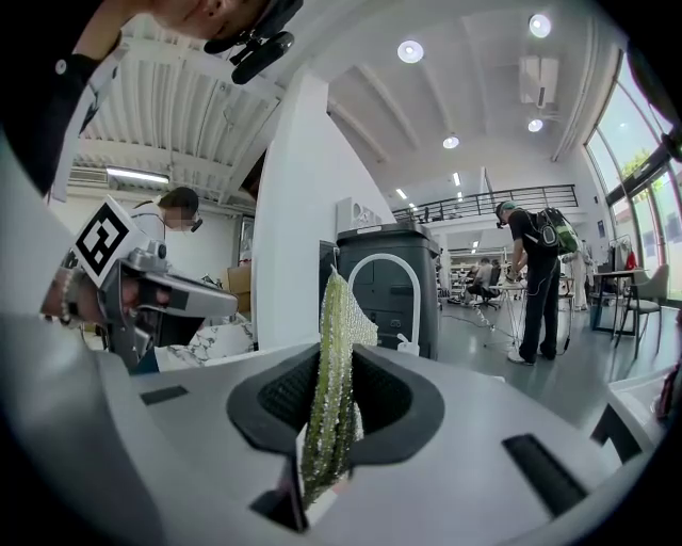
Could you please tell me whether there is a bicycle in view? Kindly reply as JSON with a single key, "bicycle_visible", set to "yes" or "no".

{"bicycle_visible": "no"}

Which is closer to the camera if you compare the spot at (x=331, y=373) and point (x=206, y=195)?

Going with the spot at (x=331, y=373).

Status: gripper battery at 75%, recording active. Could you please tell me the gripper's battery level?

75%

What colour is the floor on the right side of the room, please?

The floor there is grey.

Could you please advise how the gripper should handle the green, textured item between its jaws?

Hold it with a gentle, steady grip so that it isn't crushed and doesn't slip.

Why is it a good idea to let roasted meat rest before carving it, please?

Resting helps the meat keep its juices, so it stays moist when carved.

